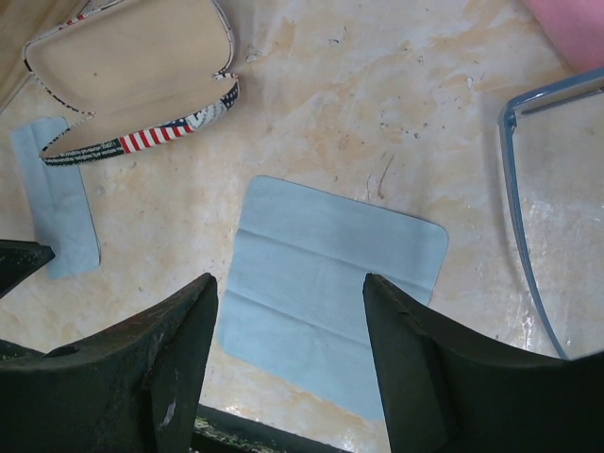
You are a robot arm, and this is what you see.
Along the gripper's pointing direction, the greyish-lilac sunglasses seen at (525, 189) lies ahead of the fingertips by 2.6in.
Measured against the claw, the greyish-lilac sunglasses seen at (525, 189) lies right.
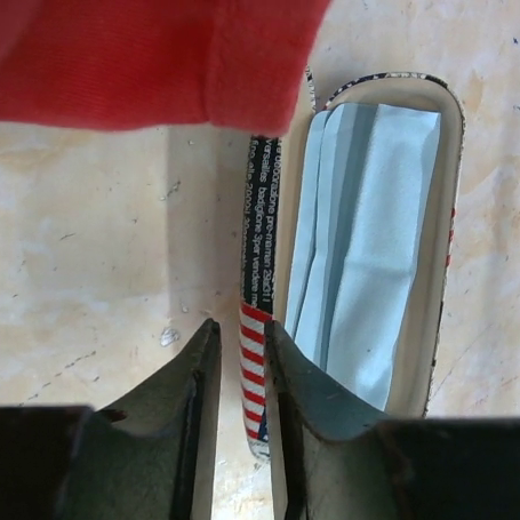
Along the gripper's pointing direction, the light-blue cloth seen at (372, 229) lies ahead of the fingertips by 2.1in.
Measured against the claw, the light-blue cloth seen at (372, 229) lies right.
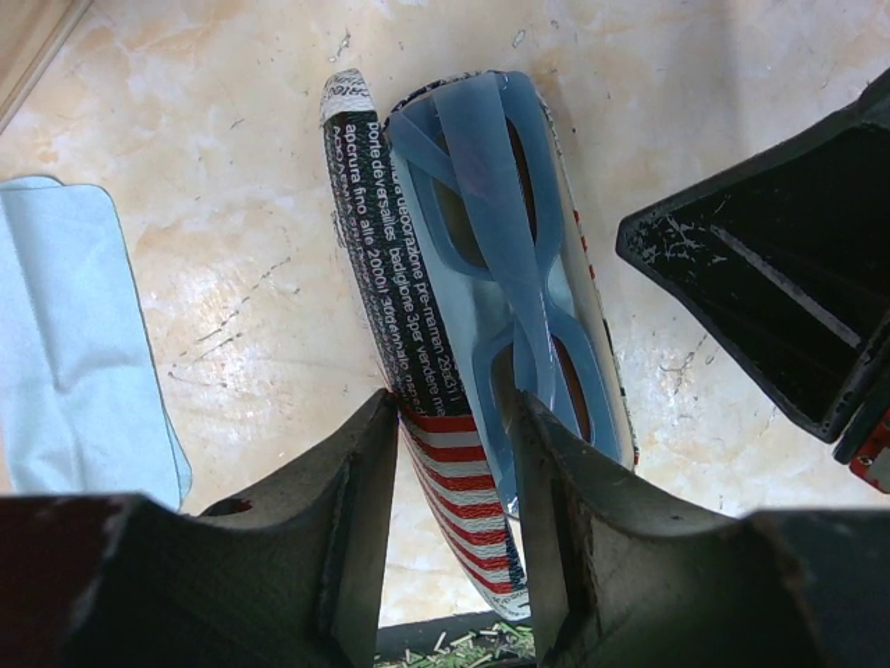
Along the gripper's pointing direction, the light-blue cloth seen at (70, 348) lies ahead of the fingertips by 1.8in.
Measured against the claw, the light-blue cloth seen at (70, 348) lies left.
